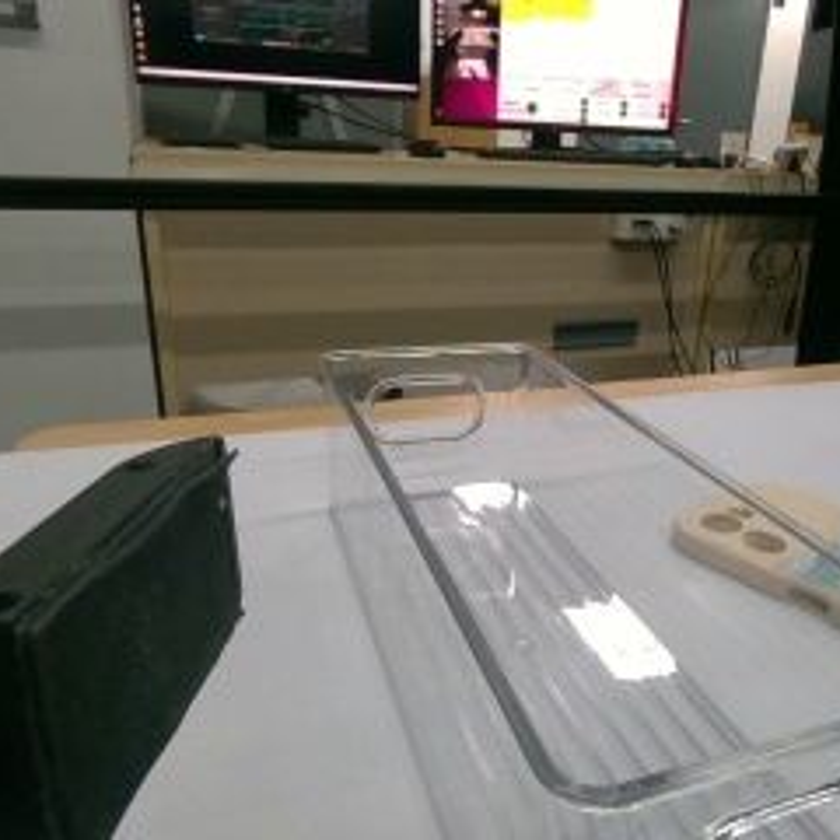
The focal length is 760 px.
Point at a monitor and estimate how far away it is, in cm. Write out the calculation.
Position in the image: (547, 68)
Endpoints: (432, 75), (680, 75)
Apparent size = 680 - 432 = 248 px
Physical size: about 62.3 cm
Depth = focal length * physical size / apparent size = 760 * 62.3 / 248 = 190.9 cm
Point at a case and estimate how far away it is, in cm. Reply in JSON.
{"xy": [638, 701], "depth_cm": 23.9}
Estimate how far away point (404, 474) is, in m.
0.36
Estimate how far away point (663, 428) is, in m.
0.48
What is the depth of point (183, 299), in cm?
137.9
